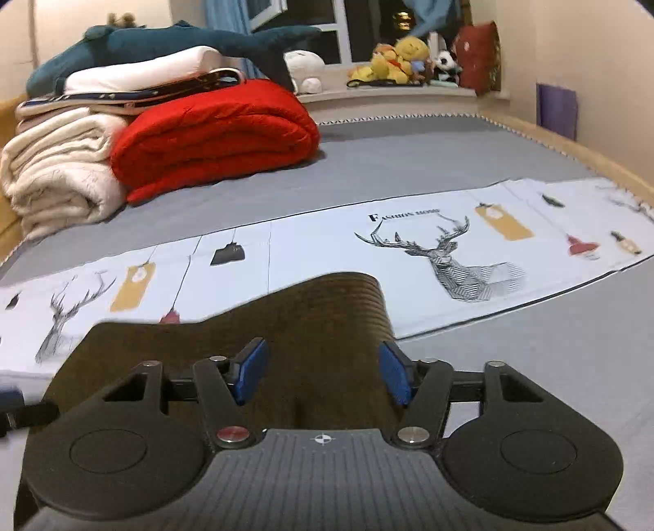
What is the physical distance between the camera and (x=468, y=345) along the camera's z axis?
0.848 feet

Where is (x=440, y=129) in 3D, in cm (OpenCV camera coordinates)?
(43.5, -53.8, 98.2)

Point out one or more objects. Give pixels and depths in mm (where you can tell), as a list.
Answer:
- rolled cream blanket [57,172]
- folded red quilt [213,135]: 705 mm
- teal plush shark [171,41]: 686 mm
- grey bed cover [408,163]: 687 mm
- white printed strip [327,244]: 435 mm
- windowsill [388,92]: 1169 mm

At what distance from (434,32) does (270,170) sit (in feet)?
4.83

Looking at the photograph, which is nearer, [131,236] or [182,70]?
[131,236]

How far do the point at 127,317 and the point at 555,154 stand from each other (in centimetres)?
117.9

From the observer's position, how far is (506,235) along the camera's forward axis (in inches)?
15.65

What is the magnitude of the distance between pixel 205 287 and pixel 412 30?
6.238 ft

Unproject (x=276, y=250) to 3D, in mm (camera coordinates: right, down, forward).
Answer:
(-67, -34, 439)

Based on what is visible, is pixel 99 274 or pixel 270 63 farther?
pixel 270 63

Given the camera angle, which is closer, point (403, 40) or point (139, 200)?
point (139, 200)

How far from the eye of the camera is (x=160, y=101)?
28.05 inches

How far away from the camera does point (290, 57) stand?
1.10m

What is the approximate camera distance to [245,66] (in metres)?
0.82

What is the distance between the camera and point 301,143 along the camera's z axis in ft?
2.52

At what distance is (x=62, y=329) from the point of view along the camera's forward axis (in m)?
0.35

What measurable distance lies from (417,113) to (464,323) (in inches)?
49.79

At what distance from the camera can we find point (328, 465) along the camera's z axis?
48 millimetres
